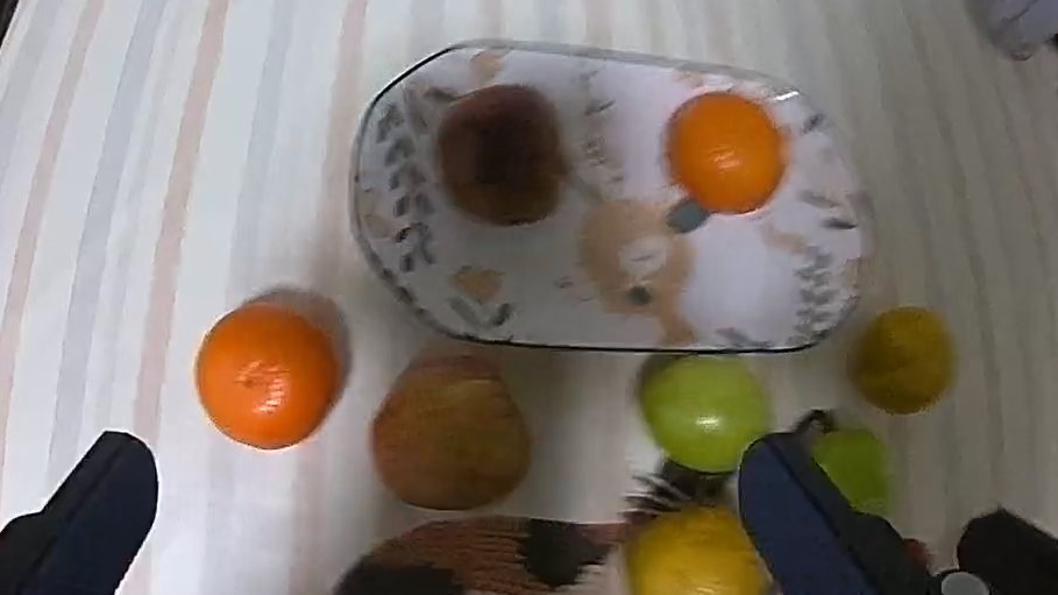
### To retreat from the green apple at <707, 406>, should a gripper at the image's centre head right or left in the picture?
Left

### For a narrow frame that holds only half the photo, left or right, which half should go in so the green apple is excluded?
Left

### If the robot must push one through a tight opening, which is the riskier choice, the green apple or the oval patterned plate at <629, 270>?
The oval patterned plate

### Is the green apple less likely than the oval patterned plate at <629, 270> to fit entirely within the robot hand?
No

